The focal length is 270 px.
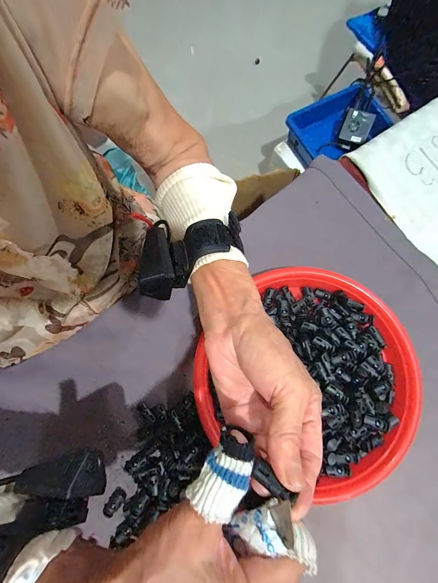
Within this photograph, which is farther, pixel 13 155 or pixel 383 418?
pixel 383 418

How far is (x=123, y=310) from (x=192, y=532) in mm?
264

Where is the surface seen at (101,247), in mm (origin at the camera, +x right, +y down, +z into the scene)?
(-113, -42, 256)

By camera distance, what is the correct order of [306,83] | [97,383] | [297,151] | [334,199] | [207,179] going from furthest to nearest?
[306,83] > [297,151] > [334,199] > [97,383] > [207,179]

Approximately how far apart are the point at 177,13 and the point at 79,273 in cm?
151.6

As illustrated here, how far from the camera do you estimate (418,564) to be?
0.976ft

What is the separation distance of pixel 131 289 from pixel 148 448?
195 mm

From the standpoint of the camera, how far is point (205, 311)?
212mm

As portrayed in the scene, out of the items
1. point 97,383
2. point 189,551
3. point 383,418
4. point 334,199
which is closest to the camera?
point 189,551

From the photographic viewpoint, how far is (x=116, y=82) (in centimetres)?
17.5

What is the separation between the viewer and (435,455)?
0.322 meters

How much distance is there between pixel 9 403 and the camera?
32.9 cm

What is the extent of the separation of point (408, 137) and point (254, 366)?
1.502 feet

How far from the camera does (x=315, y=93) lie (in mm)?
1052

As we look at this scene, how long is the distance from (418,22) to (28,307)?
0.979m

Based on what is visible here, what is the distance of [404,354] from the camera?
313 millimetres

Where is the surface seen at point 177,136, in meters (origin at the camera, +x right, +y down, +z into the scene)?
(-0.039, -0.146, 0.251)

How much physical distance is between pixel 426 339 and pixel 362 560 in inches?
10.52

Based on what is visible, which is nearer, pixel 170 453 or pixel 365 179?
pixel 170 453

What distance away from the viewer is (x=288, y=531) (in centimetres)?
13.3

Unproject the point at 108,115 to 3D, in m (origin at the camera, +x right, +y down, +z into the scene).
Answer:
(-0.079, -0.126, 0.190)

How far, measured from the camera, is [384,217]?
0.375 m
